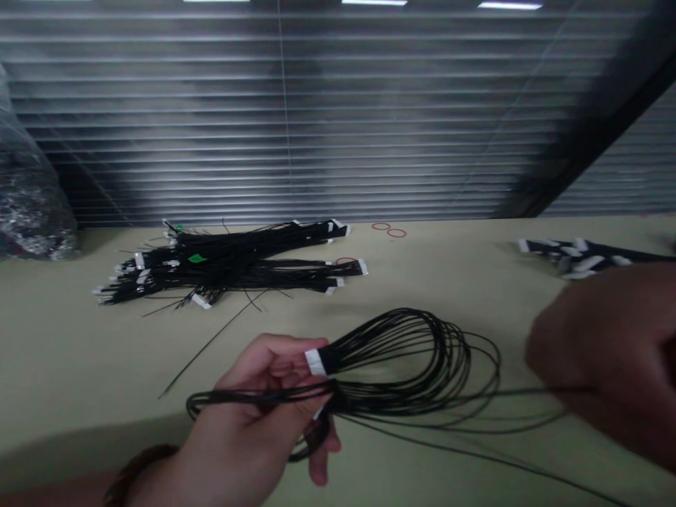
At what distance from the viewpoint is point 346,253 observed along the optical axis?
389mm

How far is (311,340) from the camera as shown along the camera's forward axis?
0.15 m

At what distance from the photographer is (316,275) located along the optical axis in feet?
1.04

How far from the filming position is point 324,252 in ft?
1.26

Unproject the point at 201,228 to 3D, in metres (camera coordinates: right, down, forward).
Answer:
(-0.284, -0.069, 0.424)

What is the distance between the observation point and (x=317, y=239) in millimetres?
405

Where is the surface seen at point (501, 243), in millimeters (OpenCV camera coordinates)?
(289, -24, 461)

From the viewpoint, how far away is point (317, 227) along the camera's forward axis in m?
0.41

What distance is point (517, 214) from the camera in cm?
58.4

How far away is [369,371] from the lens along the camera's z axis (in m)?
0.21

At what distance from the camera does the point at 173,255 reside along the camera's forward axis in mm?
314

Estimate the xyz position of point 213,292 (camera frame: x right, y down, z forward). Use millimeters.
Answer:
(-160, 67, 263)

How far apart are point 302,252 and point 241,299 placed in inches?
5.78
